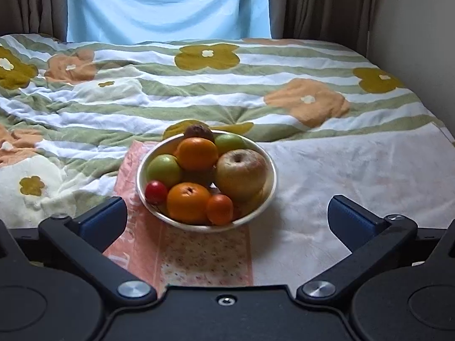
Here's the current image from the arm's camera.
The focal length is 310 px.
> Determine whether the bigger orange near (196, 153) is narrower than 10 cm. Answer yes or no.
Yes.
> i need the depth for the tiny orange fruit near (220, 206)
About 36.7 cm.
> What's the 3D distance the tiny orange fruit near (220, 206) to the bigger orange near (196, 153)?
About 9.0 cm.
